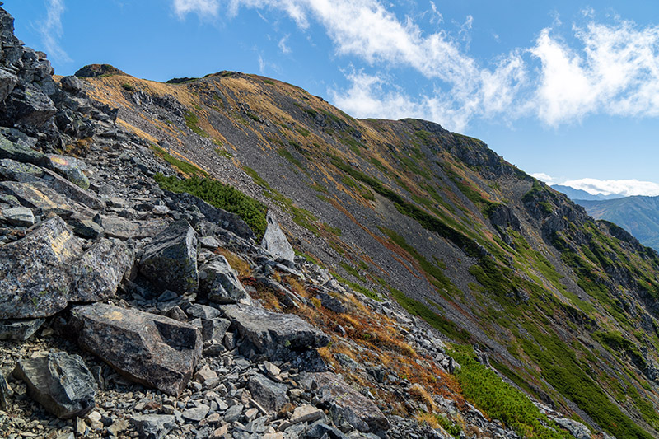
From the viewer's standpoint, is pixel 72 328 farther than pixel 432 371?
No

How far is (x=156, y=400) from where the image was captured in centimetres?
734

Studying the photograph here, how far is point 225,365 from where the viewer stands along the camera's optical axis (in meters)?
9.31

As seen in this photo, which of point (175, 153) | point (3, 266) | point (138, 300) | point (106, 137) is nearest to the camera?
point (3, 266)

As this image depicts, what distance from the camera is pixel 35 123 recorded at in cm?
1734

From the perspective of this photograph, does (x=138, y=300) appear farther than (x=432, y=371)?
No

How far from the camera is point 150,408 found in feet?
23.3

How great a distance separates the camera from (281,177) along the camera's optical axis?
237 ft

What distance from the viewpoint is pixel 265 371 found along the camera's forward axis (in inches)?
370

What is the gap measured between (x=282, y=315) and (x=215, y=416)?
17.0 feet

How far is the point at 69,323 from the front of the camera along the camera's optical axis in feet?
25.4

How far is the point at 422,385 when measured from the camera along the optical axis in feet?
49.1

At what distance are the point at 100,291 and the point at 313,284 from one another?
536 inches

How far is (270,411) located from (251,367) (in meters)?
1.72

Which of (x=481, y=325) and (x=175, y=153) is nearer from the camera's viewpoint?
(x=175, y=153)

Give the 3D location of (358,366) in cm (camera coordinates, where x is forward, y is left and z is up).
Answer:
(1306, -131, -659)

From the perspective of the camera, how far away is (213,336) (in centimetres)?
994

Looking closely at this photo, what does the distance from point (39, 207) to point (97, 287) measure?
4511 mm

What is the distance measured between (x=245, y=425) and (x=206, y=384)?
172 centimetres

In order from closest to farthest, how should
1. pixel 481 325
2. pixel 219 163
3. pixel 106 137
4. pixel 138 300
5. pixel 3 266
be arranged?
pixel 3 266 → pixel 138 300 → pixel 106 137 → pixel 219 163 → pixel 481 325

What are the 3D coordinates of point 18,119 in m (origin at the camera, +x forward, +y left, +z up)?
(16.69, 17.85, 5.72)

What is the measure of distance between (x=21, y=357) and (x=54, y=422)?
5.84ft

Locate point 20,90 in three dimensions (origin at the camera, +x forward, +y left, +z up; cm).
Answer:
(1691, 1799, 752)
